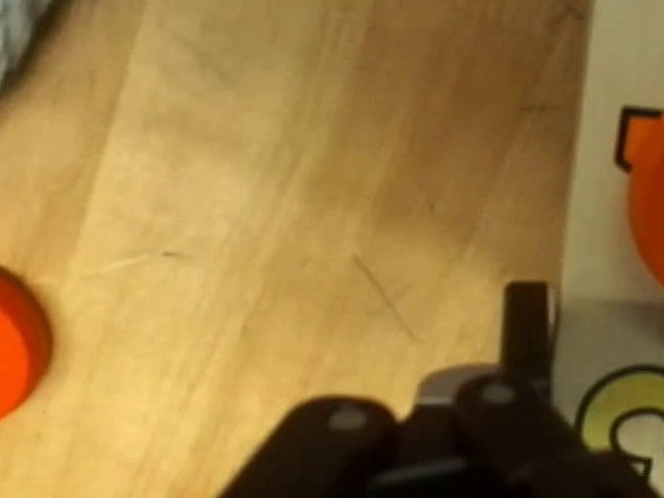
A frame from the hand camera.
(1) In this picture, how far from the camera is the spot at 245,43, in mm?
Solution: Somewhere near 195 mm.
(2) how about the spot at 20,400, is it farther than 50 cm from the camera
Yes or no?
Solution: no
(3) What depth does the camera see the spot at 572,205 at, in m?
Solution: Looks like 0.143 m.
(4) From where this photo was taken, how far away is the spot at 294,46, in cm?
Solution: Roughly 19.4 cm from the viewpoint.
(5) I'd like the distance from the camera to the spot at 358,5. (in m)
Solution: Depth: 0.189 m.
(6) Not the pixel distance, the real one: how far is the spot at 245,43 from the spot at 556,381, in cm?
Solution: That's roughly 9.2 cm.
